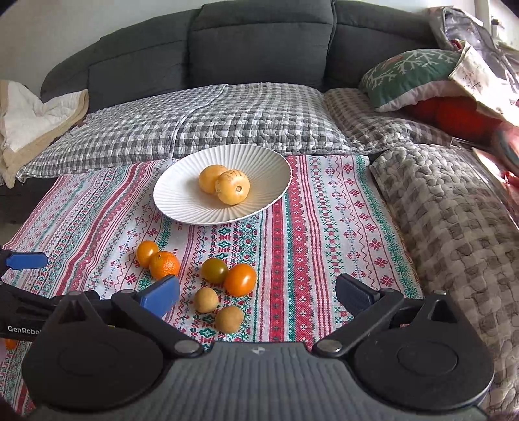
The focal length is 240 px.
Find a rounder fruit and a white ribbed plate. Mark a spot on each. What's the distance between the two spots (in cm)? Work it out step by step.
Rounder fruit: pixel (233, 185), depth ≈ 33.7 cm
White ribbed plate: pixel (179, 198), depth ≈ 36.4 cm
Offset in the image plane ≈ 9.0 cm
Depth offset = 36.4 − 33.7 = 2.7 cm
Distance = √(offset in the image plane² + depth offset²) = √(9.0² + 2.7²) = 9.4 cm
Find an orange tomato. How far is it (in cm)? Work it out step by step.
Pixel: (240, 279)
Edges: (233, 296), (248, 264)
Apparent size = √((248 − 233)² + (296 − 264)²) = 35 px
Real size ≈ 3.7 cm
Depth = focal length × real size / apparent size = 240 × 3.7 / 35 = 25.4 cm
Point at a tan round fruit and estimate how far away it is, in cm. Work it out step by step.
Pixel: (208, 177)
Edges: (202, 190), (217, 164)
Apparent size = √((217 − 202)² + (190 − 164)²) = 30 px
Real size ≈ 4.7 cm
Depth = focal length × real size / apparent size = 240 × 4.7 / 30 = 37.6 cm
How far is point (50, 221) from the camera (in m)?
0.390
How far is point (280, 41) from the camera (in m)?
0.720
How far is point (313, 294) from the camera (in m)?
0.240
